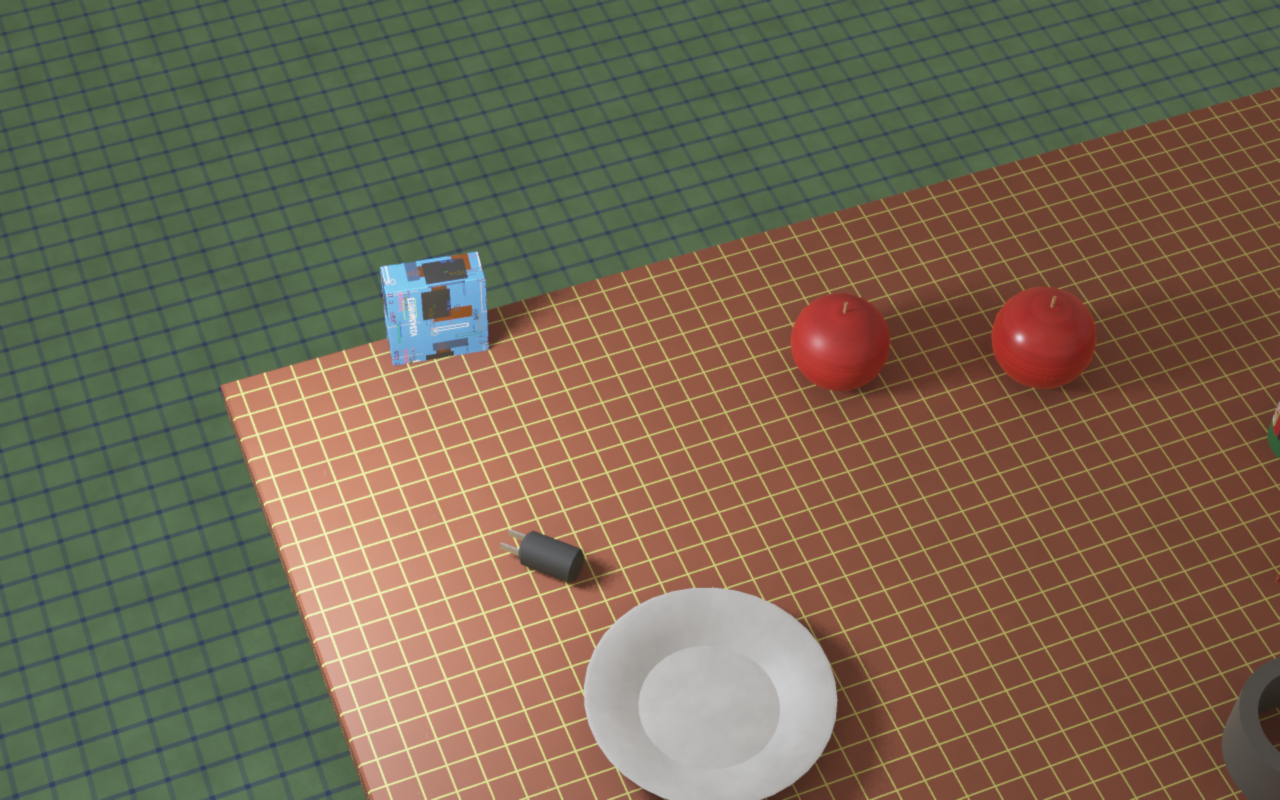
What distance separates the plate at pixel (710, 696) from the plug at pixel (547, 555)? Approx. 0.15 m.
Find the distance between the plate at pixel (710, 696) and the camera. Approx. 1.44 m.
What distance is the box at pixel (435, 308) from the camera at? Approx. 1.58 m.
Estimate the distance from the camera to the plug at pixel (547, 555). Approx. 1.48 m.
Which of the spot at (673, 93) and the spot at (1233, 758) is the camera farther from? The spot at (673, 93).
